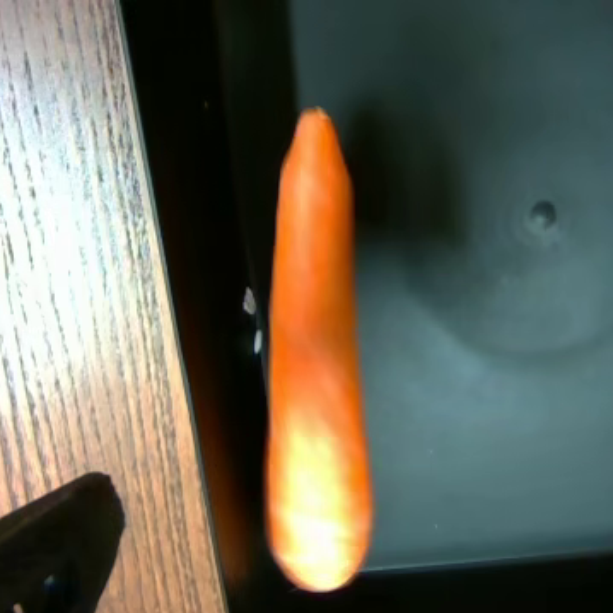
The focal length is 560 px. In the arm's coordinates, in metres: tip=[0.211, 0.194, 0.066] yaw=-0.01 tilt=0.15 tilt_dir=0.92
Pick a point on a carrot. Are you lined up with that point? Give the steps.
Carrot: pixel (316, 468)
Going straight down, the gripper lands at: (363, 379)
Offset right in the picture ≈ -0.012 m
Offset up in the picture ≈ -0.023 m
Picture right, in the arm's axes = (cos(yaw), sin(yaw)) = (cos(-0.01), sin(-0.01)) = (1.000, -0.010)
Picture up, in the arm's axes = (-sin(yaw), cos(yaw)) = (0.010, 1.000)
Move = offset right * picture right + offset up * picture up = -0.012 * (1.000, -0.010) + (-0.023) * (0.010, 1.000) = (-0.012, -0.023) m
New position = tip + move = (0.211, 0.194) + (-0.012, -0.023) = (0.199, 0.171) m
Distance to move = sqrt((-0.012)^2 + (-0.023)^2) = 0.026 m
Lined up (within 0.02 m)? 0.026 >= 0.02, so no
